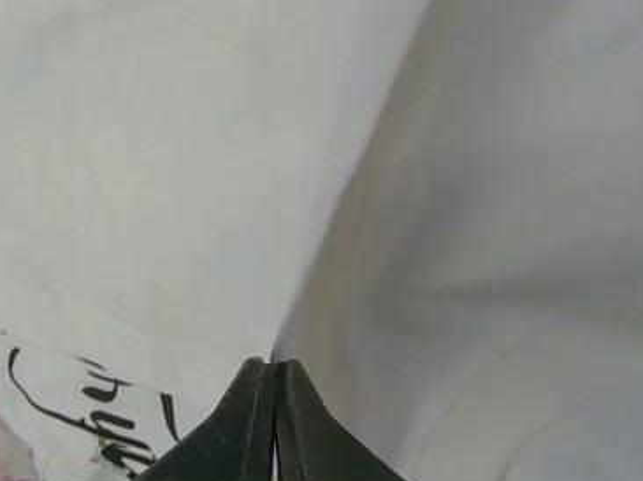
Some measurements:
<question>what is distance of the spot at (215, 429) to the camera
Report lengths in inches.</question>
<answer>Approximately 3.9 inches.</answer>
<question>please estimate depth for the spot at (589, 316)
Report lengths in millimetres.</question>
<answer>Approximately 166 millimetres.</answer>
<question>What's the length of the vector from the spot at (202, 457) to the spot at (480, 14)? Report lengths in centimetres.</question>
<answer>Approximately 11.3 centimetres.</answer>
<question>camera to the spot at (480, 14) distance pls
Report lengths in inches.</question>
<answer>Approximately 6.1 inches.</answer>
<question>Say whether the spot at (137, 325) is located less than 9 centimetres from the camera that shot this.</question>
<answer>No.</answer>
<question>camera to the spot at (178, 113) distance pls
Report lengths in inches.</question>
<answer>Approximately 7.2 inches.</answer>
